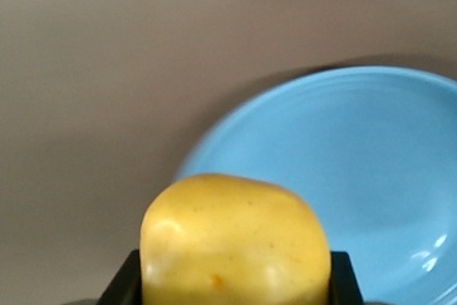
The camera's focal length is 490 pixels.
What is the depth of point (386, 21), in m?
0.24
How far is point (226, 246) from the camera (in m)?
0.13
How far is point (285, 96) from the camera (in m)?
0.24
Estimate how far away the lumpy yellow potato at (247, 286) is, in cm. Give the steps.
Physical size ≈ 5.0 cm
Edge pixels: (142, 286), (327, 286)
Size in the image = 327 − 142 = 185 px
Depth = focal length × physical size / size in the image = 490 × 5.0 / 185 = 13.2 cm
